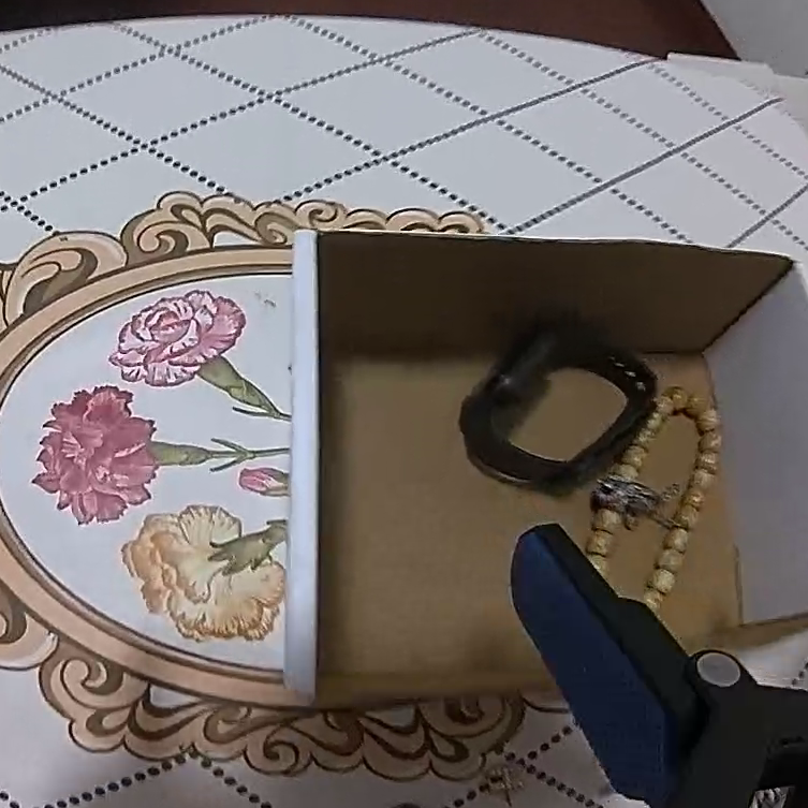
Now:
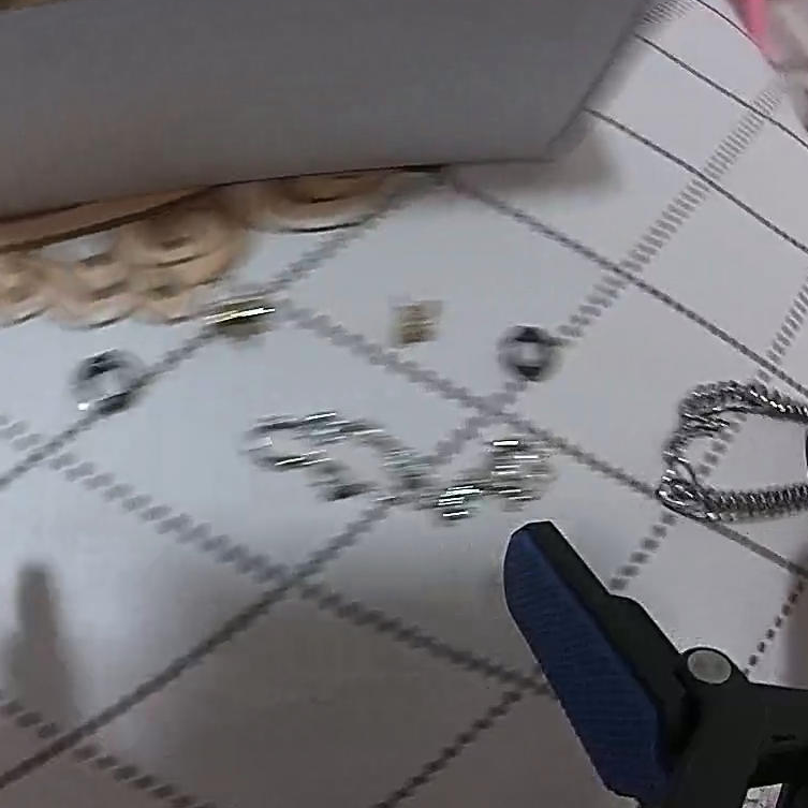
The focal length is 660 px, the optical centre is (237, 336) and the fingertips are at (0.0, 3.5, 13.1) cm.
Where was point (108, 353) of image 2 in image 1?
[412, 803]
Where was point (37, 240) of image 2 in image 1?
[365, 707]
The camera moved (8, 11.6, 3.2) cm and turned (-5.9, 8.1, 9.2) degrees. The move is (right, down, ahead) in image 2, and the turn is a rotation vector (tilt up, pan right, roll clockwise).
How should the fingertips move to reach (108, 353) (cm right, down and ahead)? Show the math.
Match in image 1: (412, 803)
Lens distortion: too large to triangulate
Depth ≈ 15.4 cm
Right of the camera = (x - centre x) × depth / focal length = (108 - 237) × 15.4 / 660 = -3.0 cm
Down from the camera = (y - centre y) × depth / focal length = (353 - 336) × 15.4 / 660 = 0.4 cm
Offset = (right, down, depth) - fingertips = (-3.0, 0.4, 15.4) - (0.0, 3.5, 13.1) = (-3.0, -3.1, 2.3) cm
Would closing now pinch that exact spot? no
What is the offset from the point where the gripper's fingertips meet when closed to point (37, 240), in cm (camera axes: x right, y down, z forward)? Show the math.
Match in image 1: (365, 707)
Lens distortion: too large to triangulate
Depth ≈ 16.3 cm
Right of the camera ≈ -5.2 cm
Down from the camera ≈ -2.5 cm
Offset = (right, down, depth) - fingertips = (-5.2, -2.5, 16.3) - (0.0, 3.5, 13.1) = (-5.2, -6.0, 3.2) cm
Would closing now pinch that exact spot? no
